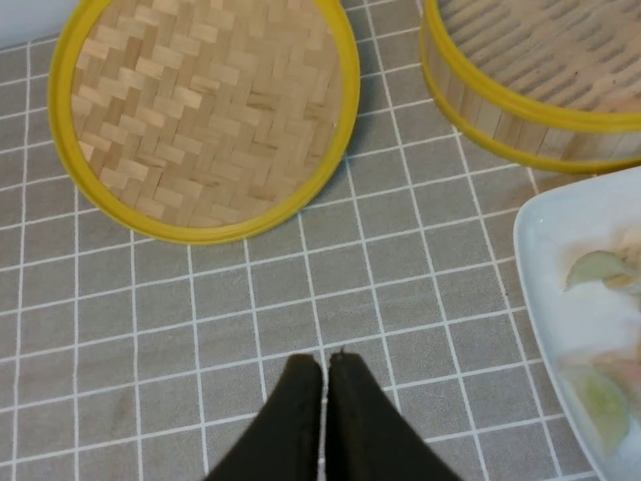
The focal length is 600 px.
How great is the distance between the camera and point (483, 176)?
1.625 feet

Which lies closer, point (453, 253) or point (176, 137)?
point (453, 253)

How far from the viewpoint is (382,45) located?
0.557m

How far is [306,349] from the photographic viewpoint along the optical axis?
0.454 m

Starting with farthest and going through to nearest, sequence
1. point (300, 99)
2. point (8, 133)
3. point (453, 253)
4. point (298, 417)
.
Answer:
point (8, 133) → point (300, 99) → point (453, 253) → point (298, 417)

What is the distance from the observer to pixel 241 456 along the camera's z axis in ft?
0.259

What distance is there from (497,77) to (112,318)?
1.200 ft

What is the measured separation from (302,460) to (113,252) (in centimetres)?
45.9

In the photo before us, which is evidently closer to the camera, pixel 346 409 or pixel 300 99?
pixel 346 409

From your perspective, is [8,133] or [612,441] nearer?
[612,441]

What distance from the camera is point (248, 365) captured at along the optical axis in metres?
0.454

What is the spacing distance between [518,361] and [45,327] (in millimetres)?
367

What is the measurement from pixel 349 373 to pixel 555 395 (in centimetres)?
36.7

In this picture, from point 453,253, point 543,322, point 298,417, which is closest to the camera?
point 298,417

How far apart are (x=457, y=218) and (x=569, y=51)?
165 millimetres

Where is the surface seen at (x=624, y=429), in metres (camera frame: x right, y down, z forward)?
(0.197, 0.123, 0.395)

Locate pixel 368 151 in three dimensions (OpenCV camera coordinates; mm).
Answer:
(41, -76, 516)

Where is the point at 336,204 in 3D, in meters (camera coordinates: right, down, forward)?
(0.013, -0.030, 0.499)

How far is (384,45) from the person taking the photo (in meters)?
0.557

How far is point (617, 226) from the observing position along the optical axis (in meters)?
0.461

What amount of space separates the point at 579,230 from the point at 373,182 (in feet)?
0.534

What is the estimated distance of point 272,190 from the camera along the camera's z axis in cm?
49.9

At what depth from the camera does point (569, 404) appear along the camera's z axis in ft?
1.326
